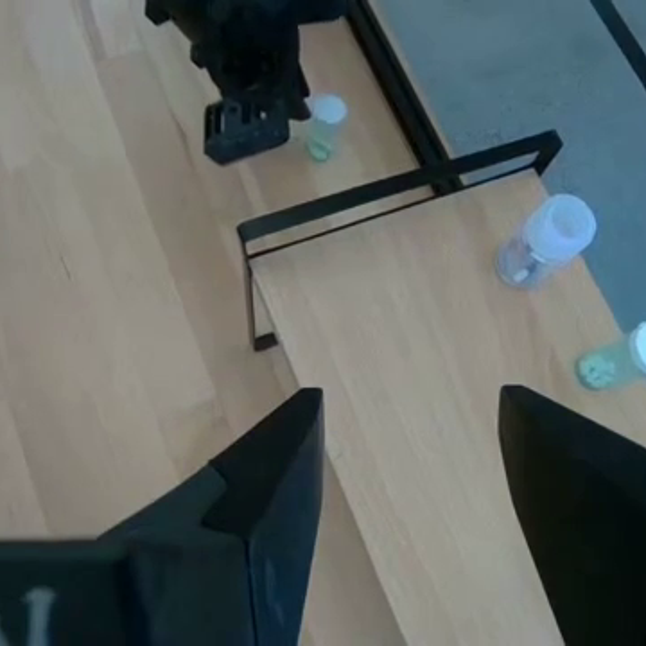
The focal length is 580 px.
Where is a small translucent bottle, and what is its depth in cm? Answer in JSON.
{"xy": [553, 239], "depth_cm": 30.1}
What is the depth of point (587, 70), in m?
1.710
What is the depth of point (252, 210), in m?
0.497
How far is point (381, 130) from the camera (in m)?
0.540
